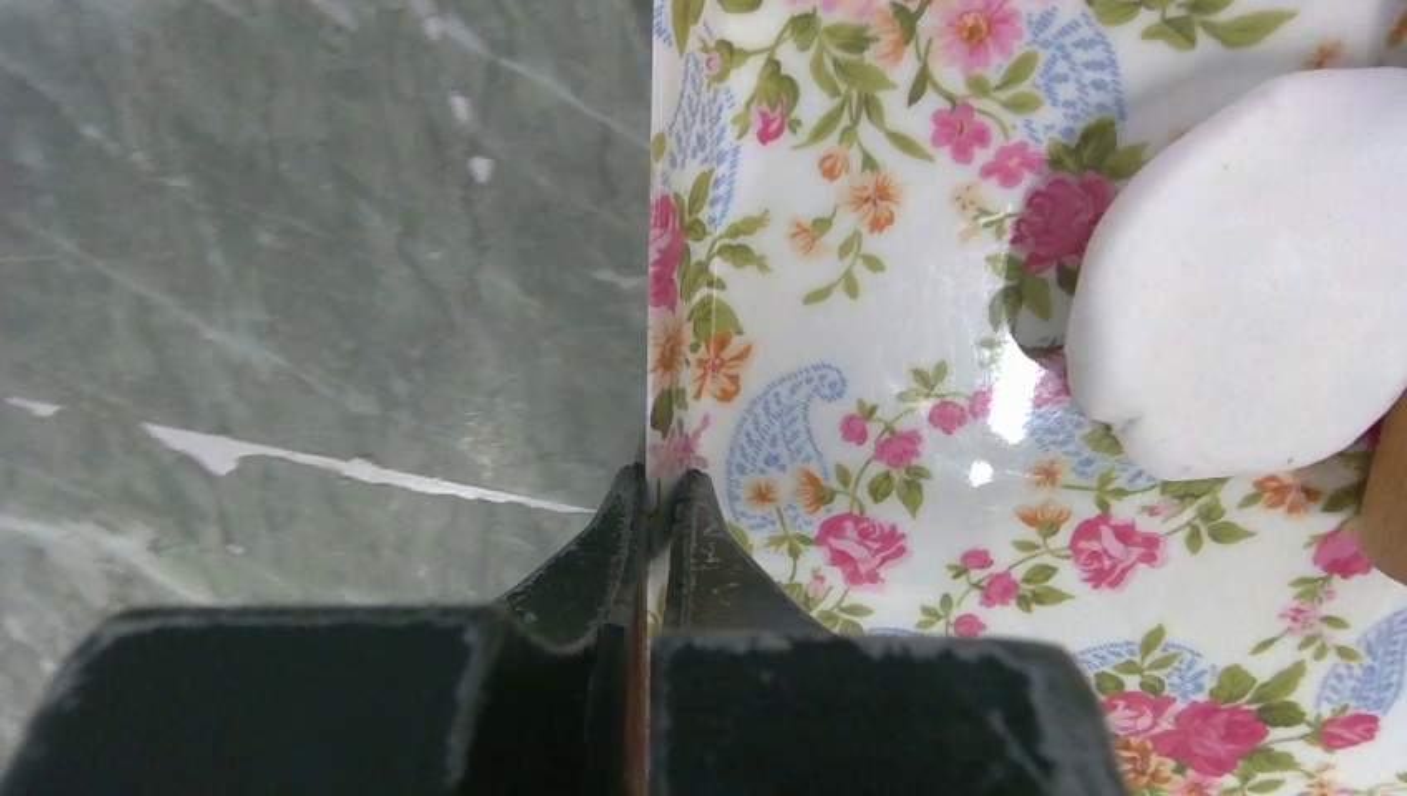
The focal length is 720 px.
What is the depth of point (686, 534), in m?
0.104
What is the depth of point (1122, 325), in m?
0.116
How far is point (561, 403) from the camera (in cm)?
14.9
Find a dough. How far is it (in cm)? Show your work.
Location: (1238, 335)
Opposite edges: (1236, 103), (1236, 473)
Size in pixels = 473 − 103 = 370 px
Actual size ≈ 6.3 cm
Distance = focal length × actual size / size in pixels = 720 × 6.3 / 370 = 12.3 cm
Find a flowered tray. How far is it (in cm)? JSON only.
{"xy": [901, 141], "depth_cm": 12.4}
